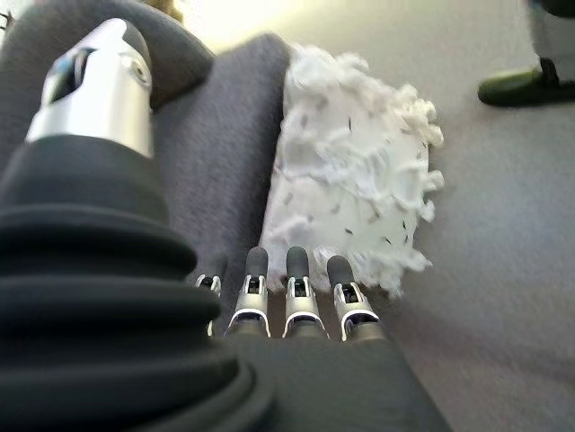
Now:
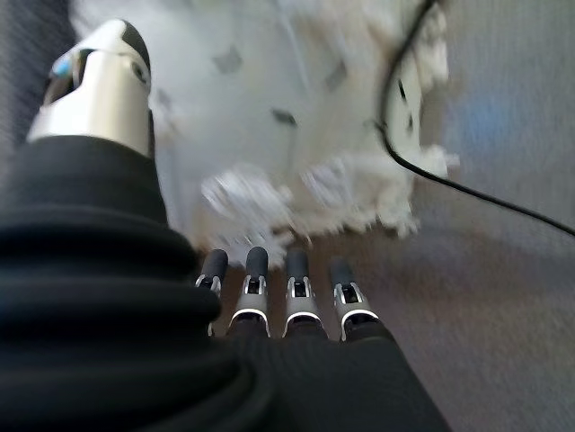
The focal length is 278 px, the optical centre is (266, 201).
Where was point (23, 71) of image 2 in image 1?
[243, 171]
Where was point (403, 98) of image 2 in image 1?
[405, 226]
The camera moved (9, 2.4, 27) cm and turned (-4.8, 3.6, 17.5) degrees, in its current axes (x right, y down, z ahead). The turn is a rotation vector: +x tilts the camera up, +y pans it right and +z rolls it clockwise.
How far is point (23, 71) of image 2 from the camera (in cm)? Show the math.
Match in image 1: (243, 171)
Lens distortion: too large to triangulate
Estimated depth ≈ 21.7 cm
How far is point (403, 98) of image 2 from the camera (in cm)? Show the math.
Match in image 1: (405, 226)
Lens distortion: small
Without the rotation = (405, 226) rotated by (4.8, -3.6, -17.5) degrees = (382, 163)
Shift in y = 163 - 98 = 65 px
Pixels from centre = 163 - 201 = -38 px
Depth = (focal length × move down - pixels from centre × move ahead) / shift = (278 × 2.4 - (-38) × 27) / 65 = (667.2 - (-1026)) / 65 = 1693.2 / 65 = 26.0 cm
